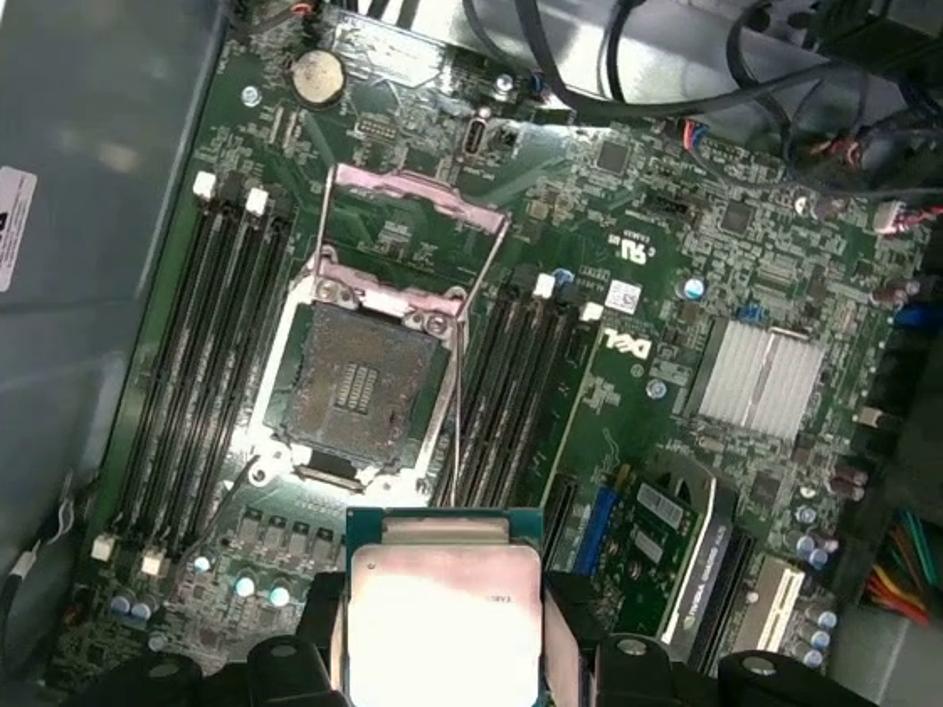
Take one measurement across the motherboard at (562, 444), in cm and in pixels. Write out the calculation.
Actual size ≈ 31.0 cm
Edge pixels: (142, 331), (836, 518)
Apparent size = sqrt((836 - 142)^2 + (518 - 331)^2) = 719 px
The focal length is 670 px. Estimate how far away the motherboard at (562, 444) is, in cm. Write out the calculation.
Distance = focal length * actual size / apparent size = 670 * 31.0 / 719 = 28.9 cm
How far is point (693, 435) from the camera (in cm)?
28.6
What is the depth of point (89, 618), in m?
0.281
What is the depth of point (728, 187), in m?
0.277
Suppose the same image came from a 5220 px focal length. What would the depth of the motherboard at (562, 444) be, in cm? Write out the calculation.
Distance = focal length * actual size / apparent size = 5220 * 31.0 / 719 = 225.1 cm
